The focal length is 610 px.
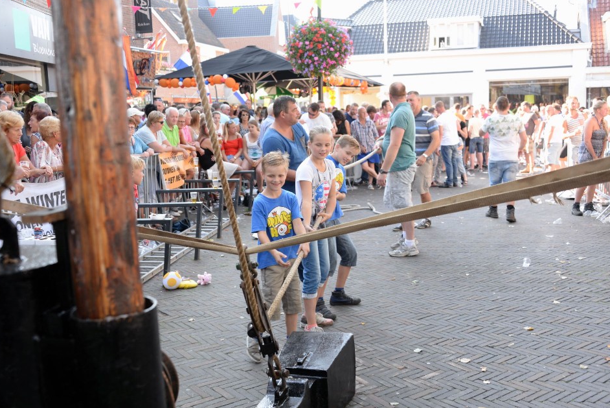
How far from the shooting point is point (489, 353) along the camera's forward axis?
14.5ft

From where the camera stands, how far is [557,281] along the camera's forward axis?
6305 mm

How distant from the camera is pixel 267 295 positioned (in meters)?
4.28

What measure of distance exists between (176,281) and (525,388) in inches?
144

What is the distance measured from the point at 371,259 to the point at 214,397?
4.01m

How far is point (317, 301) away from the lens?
17.5 ft

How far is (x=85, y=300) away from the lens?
1.45 metres

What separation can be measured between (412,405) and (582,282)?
3407 millimetres

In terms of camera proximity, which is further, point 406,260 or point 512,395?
point 406,260

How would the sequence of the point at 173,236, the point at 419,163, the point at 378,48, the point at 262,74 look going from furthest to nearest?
1. the point at 378,48
2. the point at 262,74
3. the point at 419,163
4. the point at 173,236

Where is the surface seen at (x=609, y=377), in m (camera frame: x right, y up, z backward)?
(1.99, -1.14, -3.94)

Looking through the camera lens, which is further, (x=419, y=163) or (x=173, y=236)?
(x=419, y=163)

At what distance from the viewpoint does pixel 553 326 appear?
4.95m

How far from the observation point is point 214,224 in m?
9.65

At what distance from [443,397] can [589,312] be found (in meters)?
2.23

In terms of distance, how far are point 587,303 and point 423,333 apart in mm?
1764

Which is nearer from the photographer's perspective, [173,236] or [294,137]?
[173,236]

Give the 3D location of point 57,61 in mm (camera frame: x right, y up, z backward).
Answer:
(-570, 329, -1403)

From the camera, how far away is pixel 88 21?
138 cm

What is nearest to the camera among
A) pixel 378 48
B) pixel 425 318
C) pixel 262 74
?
pixel 425 318

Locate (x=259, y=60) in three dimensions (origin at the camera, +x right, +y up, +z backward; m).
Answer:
(-1.20, 3.77, -15.86)

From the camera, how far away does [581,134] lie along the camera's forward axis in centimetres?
1224

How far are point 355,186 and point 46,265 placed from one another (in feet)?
44.5
